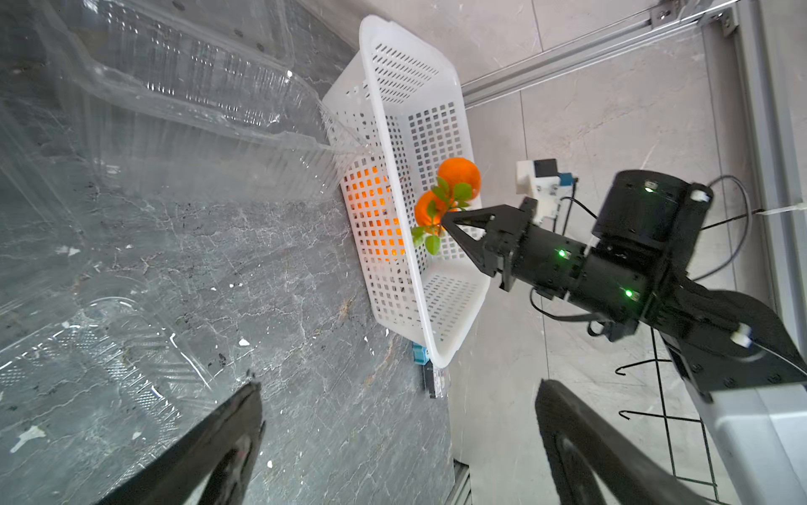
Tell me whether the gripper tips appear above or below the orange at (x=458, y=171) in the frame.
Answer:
Below
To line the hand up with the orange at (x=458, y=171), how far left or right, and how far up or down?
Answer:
3 inches to the right / 0 inches up
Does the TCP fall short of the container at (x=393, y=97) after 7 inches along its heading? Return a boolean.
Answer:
True
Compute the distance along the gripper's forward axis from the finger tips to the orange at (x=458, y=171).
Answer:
11 inches
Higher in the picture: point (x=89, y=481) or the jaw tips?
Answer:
The jaw tips
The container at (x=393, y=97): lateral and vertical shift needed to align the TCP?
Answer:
1 inch to the left / 3 inches up
